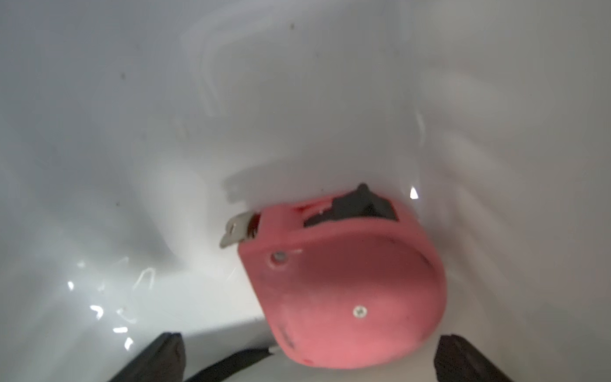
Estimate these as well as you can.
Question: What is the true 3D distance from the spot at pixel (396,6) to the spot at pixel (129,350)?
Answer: 160 mm

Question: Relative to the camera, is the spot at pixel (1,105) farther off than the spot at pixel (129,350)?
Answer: No

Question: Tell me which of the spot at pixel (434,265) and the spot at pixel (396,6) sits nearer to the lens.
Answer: The spot at pixel (396,6), it seems.

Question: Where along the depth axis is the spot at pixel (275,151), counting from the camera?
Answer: Approximately 90 mm.

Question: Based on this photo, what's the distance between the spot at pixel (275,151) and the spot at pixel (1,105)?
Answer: It comes to 74 mm.

